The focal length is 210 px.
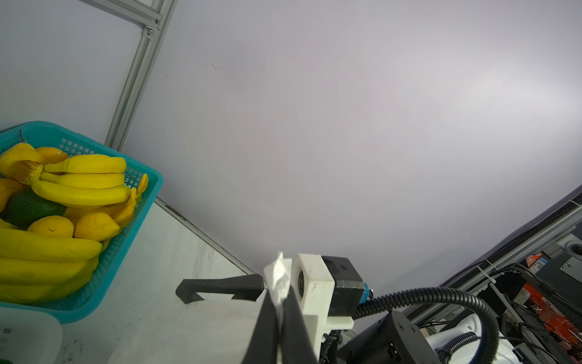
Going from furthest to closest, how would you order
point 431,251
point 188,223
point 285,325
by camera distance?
point 188,223, point 431,251, point 285,325

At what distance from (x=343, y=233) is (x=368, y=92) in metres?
0.356

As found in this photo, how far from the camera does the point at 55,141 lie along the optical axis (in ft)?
1.435

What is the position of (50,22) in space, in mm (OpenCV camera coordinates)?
(-407, -252, 336)

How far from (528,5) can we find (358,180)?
438 millimetres

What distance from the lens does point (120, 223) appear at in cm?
41.4

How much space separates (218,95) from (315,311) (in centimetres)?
53.7

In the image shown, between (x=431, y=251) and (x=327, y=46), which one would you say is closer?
(x=327, y=46)

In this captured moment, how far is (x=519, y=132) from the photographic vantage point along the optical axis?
1.607 ft

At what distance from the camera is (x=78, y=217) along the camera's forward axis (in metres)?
0.371

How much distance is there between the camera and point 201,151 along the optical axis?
603 millimetres

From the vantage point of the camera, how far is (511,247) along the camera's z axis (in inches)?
22.12

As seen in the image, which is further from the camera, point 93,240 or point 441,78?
point 441,78

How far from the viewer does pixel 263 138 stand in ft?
1.860

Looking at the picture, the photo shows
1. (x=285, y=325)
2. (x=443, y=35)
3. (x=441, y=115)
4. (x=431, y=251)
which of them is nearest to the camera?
(x=285, y=325)

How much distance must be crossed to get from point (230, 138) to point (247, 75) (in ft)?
0.516

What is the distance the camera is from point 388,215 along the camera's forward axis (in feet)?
1.943

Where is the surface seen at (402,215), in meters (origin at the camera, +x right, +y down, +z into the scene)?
(0.296, 0.081, 0.587)

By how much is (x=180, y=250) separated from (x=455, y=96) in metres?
0.734

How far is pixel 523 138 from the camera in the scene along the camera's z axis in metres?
0.493

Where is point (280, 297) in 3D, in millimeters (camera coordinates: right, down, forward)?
(-4, 42, 84)

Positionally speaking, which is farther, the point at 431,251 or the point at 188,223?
the point at 188,223

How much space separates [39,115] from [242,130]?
16.31 inches
